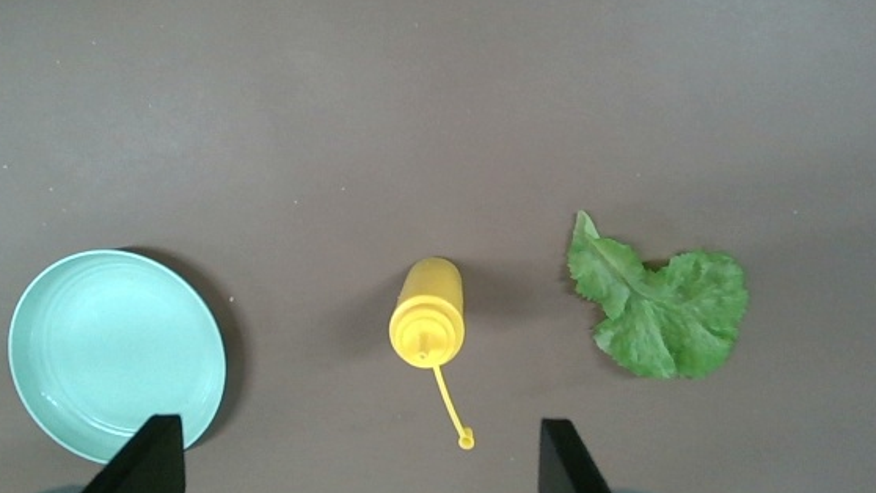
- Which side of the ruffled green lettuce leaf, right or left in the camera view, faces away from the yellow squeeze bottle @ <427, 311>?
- right
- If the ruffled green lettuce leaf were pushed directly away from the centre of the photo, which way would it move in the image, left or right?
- right
